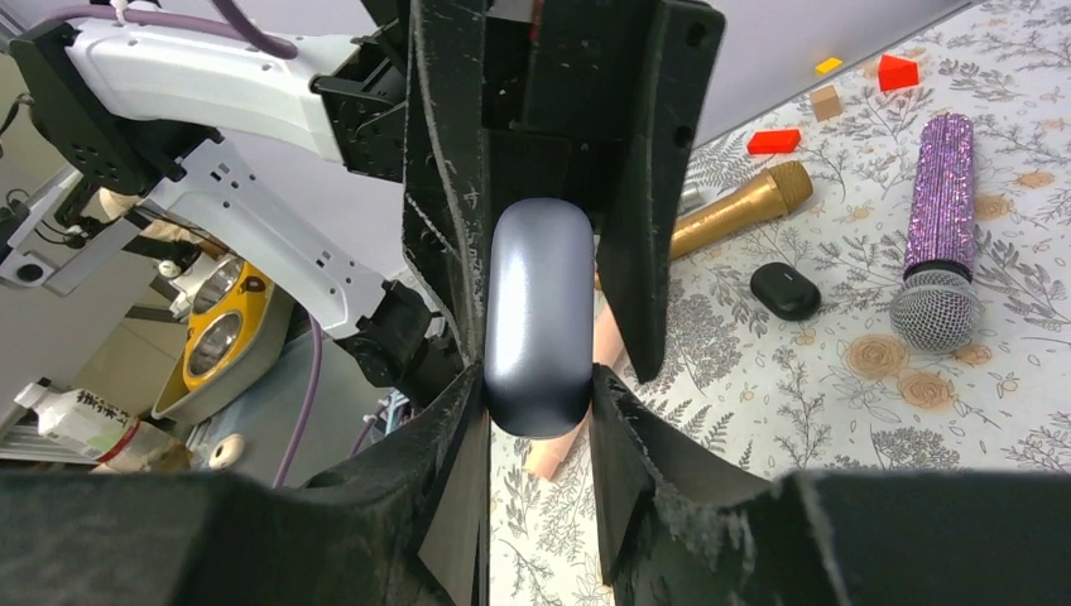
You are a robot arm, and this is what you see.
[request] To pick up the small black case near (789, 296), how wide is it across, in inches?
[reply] 1.5
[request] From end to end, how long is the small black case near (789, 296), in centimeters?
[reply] 6.1
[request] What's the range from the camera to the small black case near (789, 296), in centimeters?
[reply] 43.8
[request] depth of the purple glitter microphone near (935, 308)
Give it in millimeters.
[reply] 345
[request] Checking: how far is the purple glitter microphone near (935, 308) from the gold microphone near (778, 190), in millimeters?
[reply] 194
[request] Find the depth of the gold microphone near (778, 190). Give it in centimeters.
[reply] 50.2
